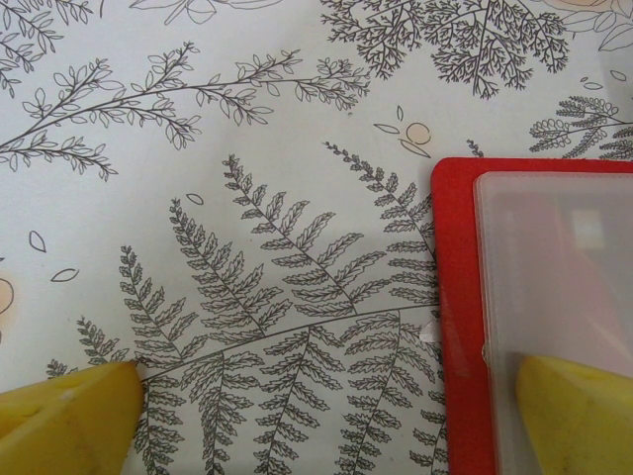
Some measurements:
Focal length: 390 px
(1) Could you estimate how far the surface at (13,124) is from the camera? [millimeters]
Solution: approx. 109 millimeters
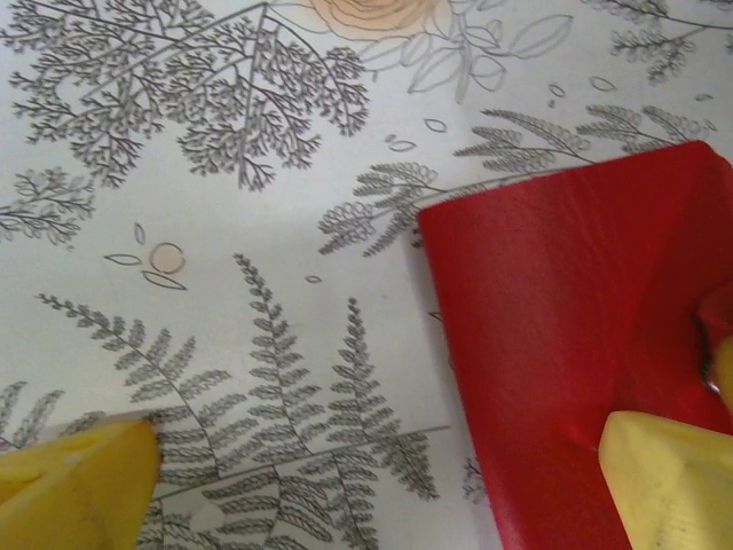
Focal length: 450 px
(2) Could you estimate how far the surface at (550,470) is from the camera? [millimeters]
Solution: approx. 96 millimeters
